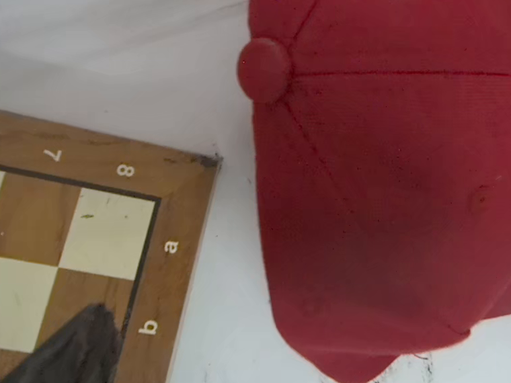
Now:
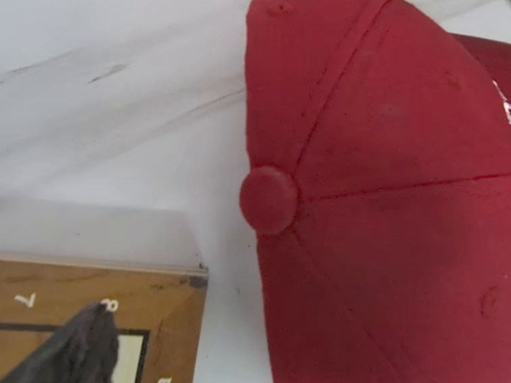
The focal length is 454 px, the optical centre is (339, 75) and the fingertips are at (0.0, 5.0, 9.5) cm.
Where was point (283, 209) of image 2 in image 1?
[276, 79]
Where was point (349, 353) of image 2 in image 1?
[333, 227]
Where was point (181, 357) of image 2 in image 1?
[188, 225]
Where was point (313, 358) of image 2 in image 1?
[298, 226]
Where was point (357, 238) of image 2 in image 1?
[347, 117]
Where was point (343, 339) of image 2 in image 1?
[326, 211]
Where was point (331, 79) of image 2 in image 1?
out of view
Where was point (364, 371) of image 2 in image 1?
[347, 247]
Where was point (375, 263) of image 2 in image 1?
[363, 142]
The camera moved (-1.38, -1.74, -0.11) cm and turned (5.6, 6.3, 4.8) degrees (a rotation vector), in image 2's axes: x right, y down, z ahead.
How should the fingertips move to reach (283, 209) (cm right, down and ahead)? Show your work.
Same point in image 1: (276, 79)
Lens distortion: small, but non-square pixels can throw off triangulation
Depth ≈ 11.2 cm
Right of the camera ≈ -1.4 cm
Down from the camera ≈ 3.1 cm
From the fingertips = (right, down, depth) − fingertips = (-1.4, 3.1, 11.2) − (0.0, 5.0, 9.5) = (-1.4, -1.9, 1.7) cm
Would the fingertips close on that exact spot? no
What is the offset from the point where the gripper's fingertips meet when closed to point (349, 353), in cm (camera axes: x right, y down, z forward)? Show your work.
Same point in image 1: (333, 227)
Lens distortion: small, but non-square pixels can throw off triangulation
Depth ≈ 11.5 cm
Right of the camera ≈ 0.3 cm
Down from the camera ≈ 6.6 cm
From the fingertips = (right, down, depth) − fingertips = (0.3, 6.6, 11.5) − (0.0, 5.0, 9.5) = (0.3, 1.6, 2.0) cm
Would the fingertips close on that exact spot? no
